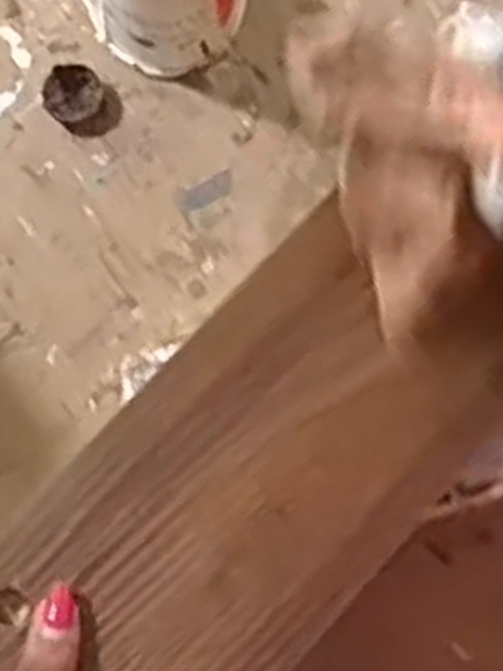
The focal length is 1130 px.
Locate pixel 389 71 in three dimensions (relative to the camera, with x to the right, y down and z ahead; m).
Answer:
(0.054, -0.102, 0.435)

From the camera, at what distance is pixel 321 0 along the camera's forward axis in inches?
22.97

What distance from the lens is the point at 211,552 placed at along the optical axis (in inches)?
17.84

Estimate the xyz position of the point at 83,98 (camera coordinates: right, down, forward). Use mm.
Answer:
(-85, -120, 559)

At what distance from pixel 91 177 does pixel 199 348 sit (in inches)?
5.17

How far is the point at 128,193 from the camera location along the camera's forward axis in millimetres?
559

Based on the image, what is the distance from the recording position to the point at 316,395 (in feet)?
1.52

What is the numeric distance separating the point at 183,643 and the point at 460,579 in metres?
0.14

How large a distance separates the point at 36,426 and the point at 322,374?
14.9 cm

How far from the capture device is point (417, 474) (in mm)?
470

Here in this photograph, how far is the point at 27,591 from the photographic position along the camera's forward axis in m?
0.45

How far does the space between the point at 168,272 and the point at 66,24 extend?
0.15m

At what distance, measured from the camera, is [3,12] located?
1.892 feet

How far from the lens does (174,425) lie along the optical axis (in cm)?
46.5

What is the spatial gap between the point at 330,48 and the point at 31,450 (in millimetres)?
235

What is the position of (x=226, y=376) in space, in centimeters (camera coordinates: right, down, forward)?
(-1.1, 1.6, 47.0)

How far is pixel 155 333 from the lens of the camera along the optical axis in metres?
0.55
